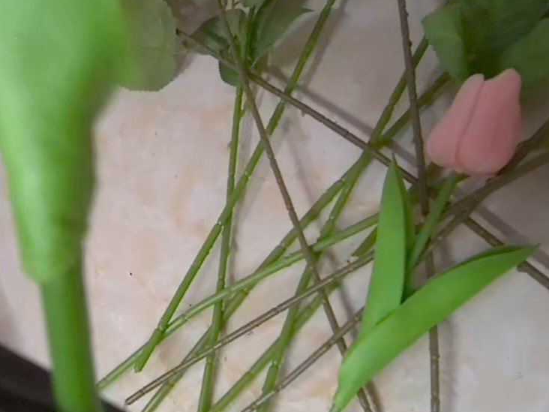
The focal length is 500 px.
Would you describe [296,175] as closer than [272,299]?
No

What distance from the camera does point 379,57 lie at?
0.350 m

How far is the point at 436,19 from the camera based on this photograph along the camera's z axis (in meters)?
0.288

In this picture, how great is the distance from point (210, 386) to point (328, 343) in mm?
79

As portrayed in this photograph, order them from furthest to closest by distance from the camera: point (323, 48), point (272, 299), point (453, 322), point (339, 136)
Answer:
point (323, 48)
point (339, 136)
point (272, 299)
point (453, 322)

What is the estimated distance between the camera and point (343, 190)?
317mm

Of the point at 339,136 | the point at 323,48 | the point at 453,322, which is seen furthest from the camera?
the point at 323,48

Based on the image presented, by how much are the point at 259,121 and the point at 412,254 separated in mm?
128

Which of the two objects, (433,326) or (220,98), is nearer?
(433,326)

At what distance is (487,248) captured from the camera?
288mm

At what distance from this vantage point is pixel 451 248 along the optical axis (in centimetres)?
29.3

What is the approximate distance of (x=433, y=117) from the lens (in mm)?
322

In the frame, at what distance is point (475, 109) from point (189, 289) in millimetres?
189

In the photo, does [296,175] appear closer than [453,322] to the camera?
No

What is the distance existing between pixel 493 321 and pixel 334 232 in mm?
91

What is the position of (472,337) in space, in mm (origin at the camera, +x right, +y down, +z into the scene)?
(93, 62, 274)

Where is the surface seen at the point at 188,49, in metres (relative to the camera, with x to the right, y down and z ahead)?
(-0.071, -0.115, 0.409)

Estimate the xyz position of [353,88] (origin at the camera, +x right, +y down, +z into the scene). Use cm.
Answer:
(4.5, -6.7, 34.8)

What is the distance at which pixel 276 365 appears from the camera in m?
0.293

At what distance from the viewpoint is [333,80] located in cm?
35.6

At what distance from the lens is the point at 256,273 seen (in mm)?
318

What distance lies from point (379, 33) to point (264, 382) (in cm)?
21.5

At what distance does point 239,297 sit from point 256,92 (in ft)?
0.463
